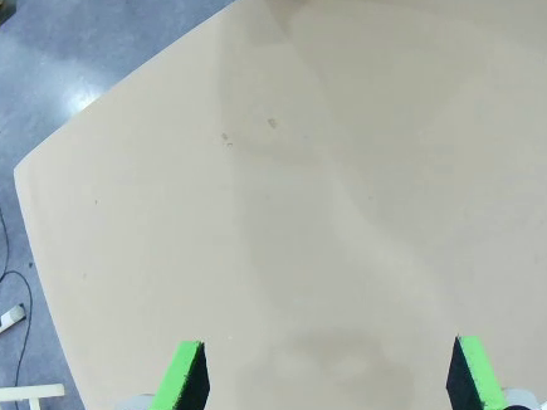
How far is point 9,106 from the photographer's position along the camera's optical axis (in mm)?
1944

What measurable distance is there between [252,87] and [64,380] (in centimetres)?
147.6

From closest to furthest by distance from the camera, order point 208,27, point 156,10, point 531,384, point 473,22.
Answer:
point 531,384 → point 473,22 → point 208,27 → point 156,10

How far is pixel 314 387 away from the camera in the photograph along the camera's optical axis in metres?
0.423

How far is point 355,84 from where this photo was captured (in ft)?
1.576

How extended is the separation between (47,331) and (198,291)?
4.619ft

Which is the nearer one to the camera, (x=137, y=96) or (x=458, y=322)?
(x=458, y=322)

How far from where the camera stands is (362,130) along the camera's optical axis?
467 millimetres

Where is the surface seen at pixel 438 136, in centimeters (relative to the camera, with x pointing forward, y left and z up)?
(44.1, -16.9, 6.9)

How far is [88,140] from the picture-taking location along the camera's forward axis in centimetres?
58.0

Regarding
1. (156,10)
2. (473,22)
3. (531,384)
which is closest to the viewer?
(531,384)

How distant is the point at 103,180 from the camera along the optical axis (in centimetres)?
55.6

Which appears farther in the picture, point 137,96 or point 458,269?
point 137,96

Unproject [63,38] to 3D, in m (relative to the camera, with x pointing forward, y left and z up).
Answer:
(1.924, 1.005, 0.800)

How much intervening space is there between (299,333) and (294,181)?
0.515 ft

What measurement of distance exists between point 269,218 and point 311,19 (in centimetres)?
24.5

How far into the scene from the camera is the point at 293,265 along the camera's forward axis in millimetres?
458

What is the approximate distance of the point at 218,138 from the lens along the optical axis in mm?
518

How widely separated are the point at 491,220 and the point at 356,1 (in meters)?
0.297

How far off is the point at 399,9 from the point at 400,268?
29.5cm

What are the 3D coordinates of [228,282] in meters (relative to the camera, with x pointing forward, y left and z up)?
(0.475, 0.047, -0.082)

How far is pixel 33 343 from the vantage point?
62.28 inches

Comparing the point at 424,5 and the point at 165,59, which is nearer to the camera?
the point at 424,5
